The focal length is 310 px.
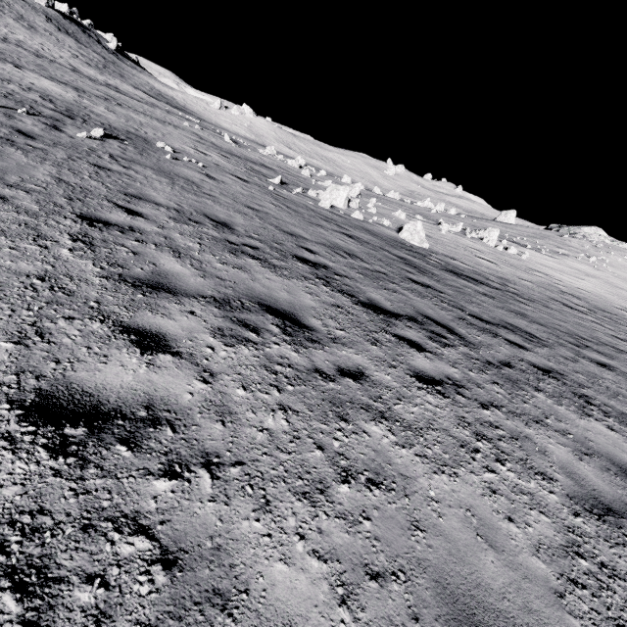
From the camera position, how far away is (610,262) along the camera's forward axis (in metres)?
39.5

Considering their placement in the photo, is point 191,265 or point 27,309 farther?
point 191,265

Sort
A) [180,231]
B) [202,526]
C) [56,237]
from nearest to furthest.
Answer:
1. [202,526]
2. [56,237]
3. [180,231]

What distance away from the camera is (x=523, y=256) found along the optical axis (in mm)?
27219

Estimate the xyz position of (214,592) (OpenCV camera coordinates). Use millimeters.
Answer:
(-523, 1466, 1648)

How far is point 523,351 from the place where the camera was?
24.8ft

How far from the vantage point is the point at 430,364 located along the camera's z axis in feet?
16.4

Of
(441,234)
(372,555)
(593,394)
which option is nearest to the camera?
(372,555)

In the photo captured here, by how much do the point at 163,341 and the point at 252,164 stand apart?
2374 centimetres

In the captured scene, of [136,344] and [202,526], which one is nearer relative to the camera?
[202,526]

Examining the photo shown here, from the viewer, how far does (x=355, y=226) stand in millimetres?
15328

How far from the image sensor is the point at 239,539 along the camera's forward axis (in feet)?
6.25

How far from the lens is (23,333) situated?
2.65 m

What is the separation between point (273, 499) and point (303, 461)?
1.36 feet

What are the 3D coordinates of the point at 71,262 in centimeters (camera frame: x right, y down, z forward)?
(-297, -63, 383)

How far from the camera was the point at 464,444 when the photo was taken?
139 inches

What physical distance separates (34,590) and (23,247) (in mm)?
3790

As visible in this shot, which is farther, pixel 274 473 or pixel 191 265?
pixel 191 265

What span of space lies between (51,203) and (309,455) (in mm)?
5729

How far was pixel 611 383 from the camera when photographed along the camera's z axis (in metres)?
7.93

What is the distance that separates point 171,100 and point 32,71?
53.2m

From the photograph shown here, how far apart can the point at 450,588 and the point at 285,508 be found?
4.00ft

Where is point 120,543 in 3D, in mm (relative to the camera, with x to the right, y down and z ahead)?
(-1039, 1234, 1684)
